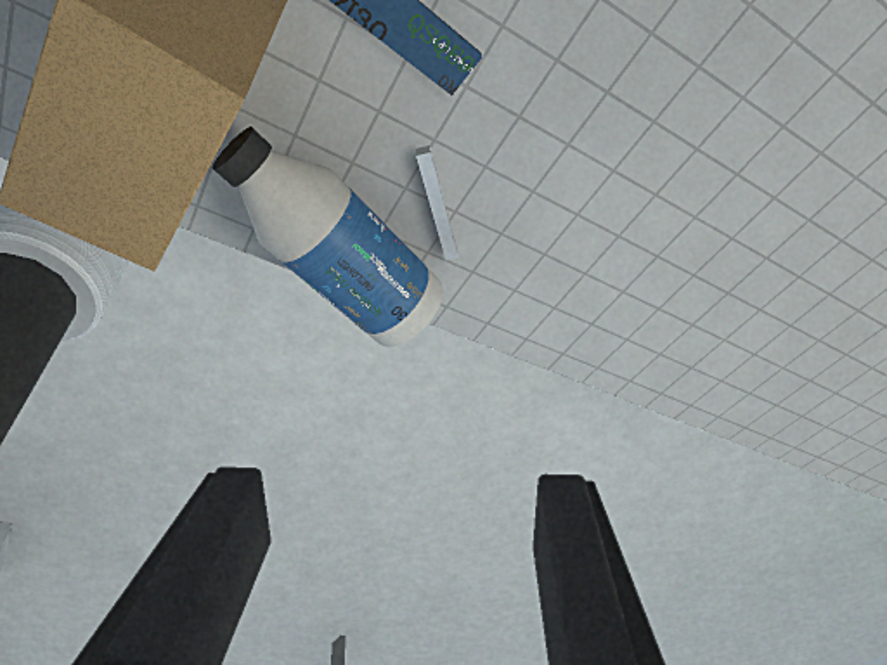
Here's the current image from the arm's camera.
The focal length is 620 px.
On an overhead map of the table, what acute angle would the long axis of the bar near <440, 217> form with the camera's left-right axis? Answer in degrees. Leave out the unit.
77
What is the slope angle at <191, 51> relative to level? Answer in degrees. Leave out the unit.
90
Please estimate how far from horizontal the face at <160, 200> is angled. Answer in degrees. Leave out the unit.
0
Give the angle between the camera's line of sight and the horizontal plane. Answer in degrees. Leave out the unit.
47
